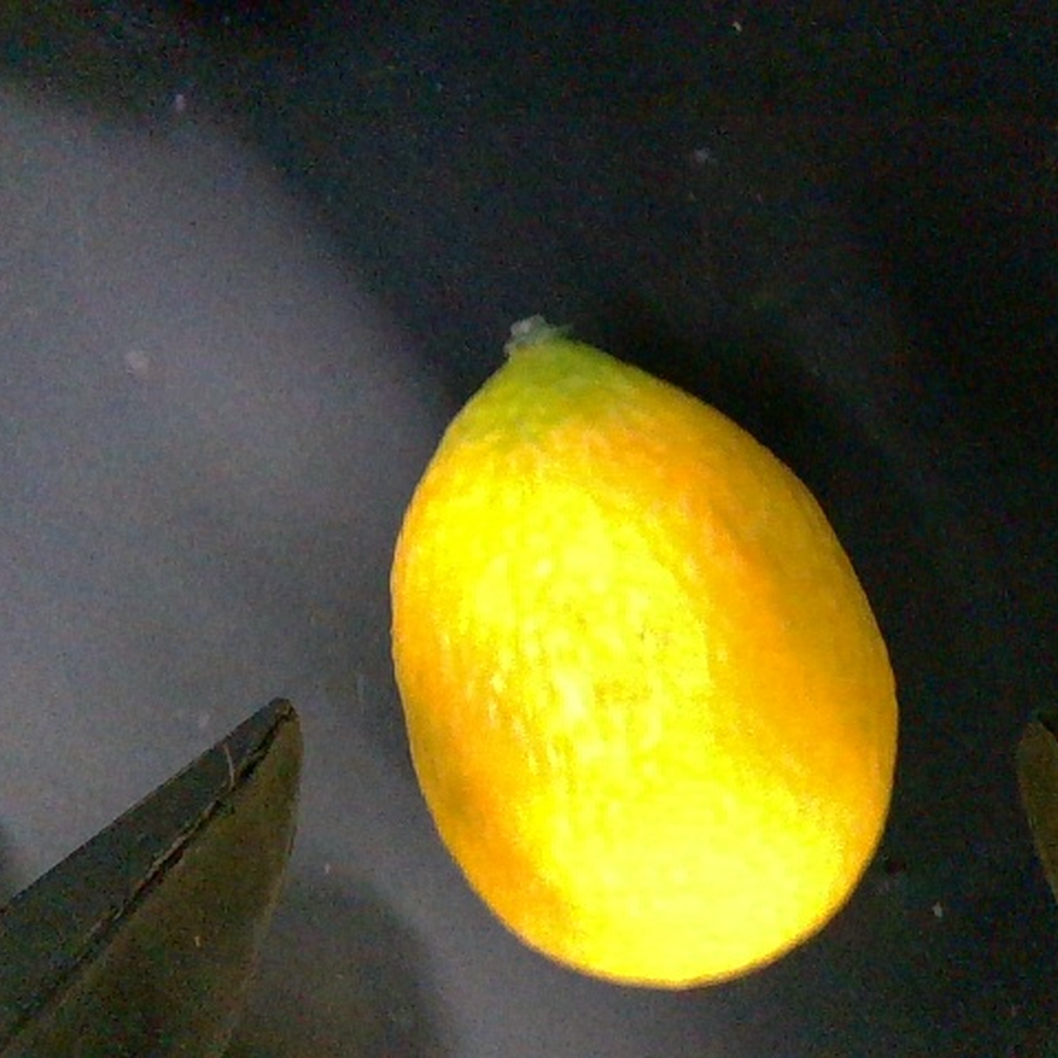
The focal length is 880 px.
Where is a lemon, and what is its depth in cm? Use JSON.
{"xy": [642, 662], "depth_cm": 9.0}
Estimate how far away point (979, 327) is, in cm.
15.5
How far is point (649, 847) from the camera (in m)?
0.091
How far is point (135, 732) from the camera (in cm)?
14.6
